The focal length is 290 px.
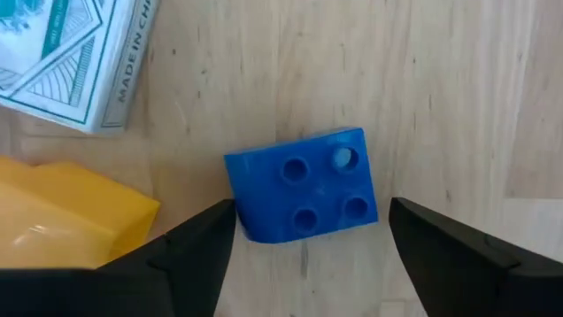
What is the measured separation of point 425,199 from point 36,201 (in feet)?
0.42

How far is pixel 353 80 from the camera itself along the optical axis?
4.06 inches

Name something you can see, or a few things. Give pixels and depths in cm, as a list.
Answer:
- small blue brick (304,184): 8.9 cm
- white-and-teal card box (70,52): 8.1 cm
- yellow brick (70,220): 7.7 cm

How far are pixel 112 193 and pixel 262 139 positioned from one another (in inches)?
2.14

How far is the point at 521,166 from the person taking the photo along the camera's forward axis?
109 millimetres

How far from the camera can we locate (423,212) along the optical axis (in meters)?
0.09

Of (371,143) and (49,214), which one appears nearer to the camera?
(49,214)

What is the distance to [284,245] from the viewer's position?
4.38 inches

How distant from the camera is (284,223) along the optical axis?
3.50 inches

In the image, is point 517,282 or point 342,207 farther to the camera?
point 342,207

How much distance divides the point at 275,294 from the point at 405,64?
101mm

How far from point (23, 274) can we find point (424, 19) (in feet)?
0.41

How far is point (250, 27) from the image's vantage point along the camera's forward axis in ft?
0.33

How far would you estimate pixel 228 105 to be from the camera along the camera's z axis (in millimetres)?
103

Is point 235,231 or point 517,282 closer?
point 517,282

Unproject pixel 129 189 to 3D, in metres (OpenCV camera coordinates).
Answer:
(-0.056, 0.011, 0.105)

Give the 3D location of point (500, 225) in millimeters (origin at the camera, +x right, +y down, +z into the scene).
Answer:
(88, 27, 112)

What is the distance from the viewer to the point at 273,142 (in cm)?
10.5
